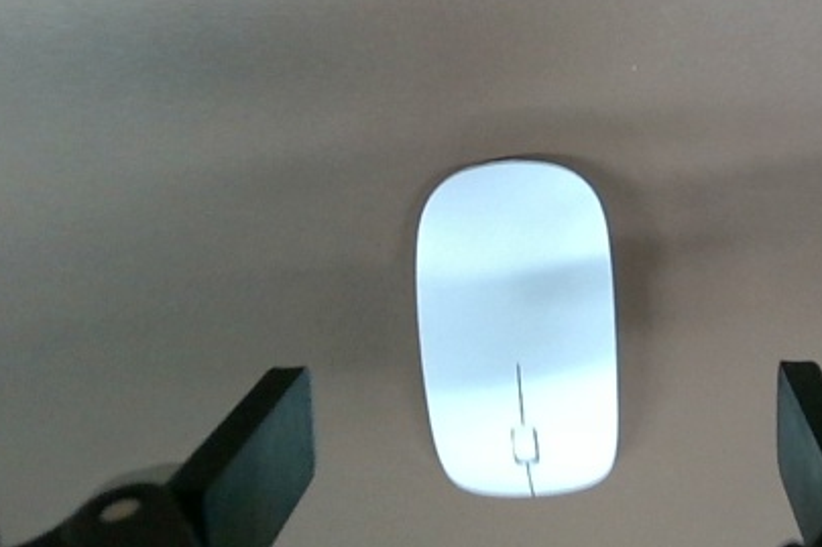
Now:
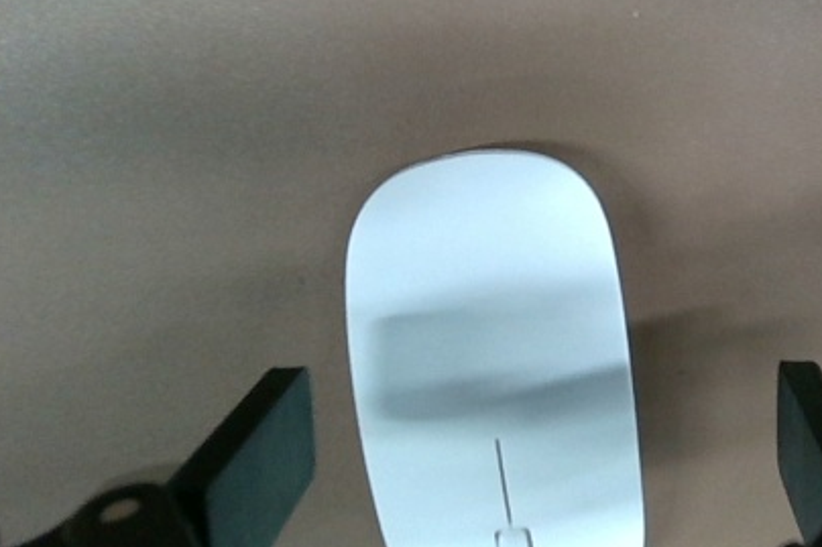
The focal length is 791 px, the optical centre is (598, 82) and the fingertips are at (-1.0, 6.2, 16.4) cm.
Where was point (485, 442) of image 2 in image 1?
[508, 364]
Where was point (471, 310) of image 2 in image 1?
[502, 279]
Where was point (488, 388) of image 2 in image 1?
[513, 327]
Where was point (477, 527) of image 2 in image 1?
[497, 429]
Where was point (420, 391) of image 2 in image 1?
[463, 329]
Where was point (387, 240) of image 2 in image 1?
[444, 228]
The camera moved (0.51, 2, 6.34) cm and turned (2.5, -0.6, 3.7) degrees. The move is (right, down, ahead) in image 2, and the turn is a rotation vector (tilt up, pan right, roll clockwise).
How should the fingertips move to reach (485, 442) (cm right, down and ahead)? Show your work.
In image 1: (508, 364)
Lens distortion: small
Without the rotation = (508, 364) rotated by (-2.5, 0.6, -3.7) degrees = (535, 408)
Disparity in x = 535 - 485 = 50 px
Pixels from centre = 535 - 598 = -63 px
Depth = (focal length * move right - pixels from centre * move ahead) / disparity = (791 * 0.51 - (-63) * 6.34) / 50 = (403.41 - (-399.42)) / 50 = 802.83 / 50 = 16.1 cm
Right of the camera = (x - centre x) * depth / focal length = (485 - 598) * 16.1 / 791 = -2.3 cm
Down from the camera = (y - centre y) * depth / focal length = (442 - 82) * 16.1 / 791 = 7.3 cm
From the fingertips = (right, down, depth) - fingertips = (-2.3, 7.3, 16.1) - (-1.0, 6.2, 16.4) = (-1.3, 1.1, -0.3) cm
Would closing now pinch that exact spot? maybe
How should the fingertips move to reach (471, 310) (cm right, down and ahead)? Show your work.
In image 1: (502, 279)
Lens distortion: small
Without the rotation = (502, 279) rotated by (-2.5, 0.6, -3.7) degrees = (523, 321)
Disparity in x = 523 - 471 = 52 px
Pixels from centre = 523 - 598 = -75 px
Depth = (focal length * move right - pixels from centre * move ahead) / disparity = (791 * 0.51 - (-75) * 6.34) / 52 = (403.41 - (-475.5)) / 52 = 878.91 / 52 = 16.9 cm
Right of the camera = (x - centre x) * depth / focal length = (471 - 598) * 16.9 / 791 = -2.7 cm
Down from the camera = (y - centre y) * depth / focal length = (310 - 82) * 16.9 / 791 = 4.9 cm
From the fingertips = (right, down, depth) - fingertips = (-2.7, 4.9, 16.9) - (-1.0, 6.2, 16.4) = (-1.7, -1.3, 0.5) cm
Would closing now pinch that exact spot? maybe
